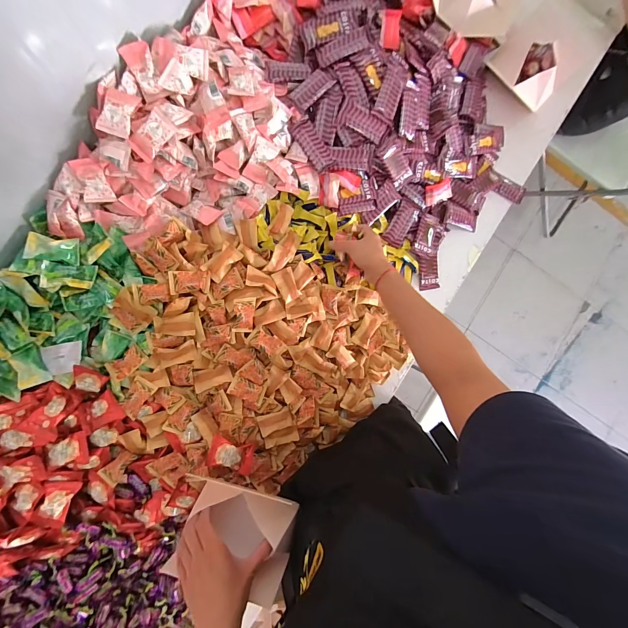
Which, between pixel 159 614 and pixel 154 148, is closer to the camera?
pixel 154 148

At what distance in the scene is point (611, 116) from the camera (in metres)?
0.972

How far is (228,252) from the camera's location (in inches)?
20.76

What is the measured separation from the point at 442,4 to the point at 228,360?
0.891m

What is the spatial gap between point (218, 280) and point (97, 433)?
1.100ft

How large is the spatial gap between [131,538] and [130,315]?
0.415 meters

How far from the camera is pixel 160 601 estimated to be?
1.932 ft

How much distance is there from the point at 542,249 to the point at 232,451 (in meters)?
1.816

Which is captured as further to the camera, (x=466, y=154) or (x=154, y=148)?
(x=466, y=154)

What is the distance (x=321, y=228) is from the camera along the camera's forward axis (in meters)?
0.613

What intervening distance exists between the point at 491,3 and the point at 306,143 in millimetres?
572

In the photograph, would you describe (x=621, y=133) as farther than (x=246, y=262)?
Yes

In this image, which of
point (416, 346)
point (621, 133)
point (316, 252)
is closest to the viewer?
point (416, 346)

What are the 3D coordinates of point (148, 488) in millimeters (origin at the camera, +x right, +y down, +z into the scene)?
(-307, 325, 581)

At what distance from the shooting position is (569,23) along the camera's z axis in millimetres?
709

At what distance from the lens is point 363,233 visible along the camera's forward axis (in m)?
0.561

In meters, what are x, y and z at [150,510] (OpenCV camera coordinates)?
(-0.301, 0.362, 0.575)

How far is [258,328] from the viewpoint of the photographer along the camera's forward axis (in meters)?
0.562

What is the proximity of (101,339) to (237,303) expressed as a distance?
244 mm

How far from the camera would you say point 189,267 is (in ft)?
1.688

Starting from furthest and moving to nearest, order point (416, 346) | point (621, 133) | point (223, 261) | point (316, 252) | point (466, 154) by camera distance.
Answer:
point (621, 133)
point (466, 154)
point (316, 252)
point (223, 261)
point (416, 346)

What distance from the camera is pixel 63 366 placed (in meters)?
0.511

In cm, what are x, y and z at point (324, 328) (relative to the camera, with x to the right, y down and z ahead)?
(1.9, 2.9, 60.3)
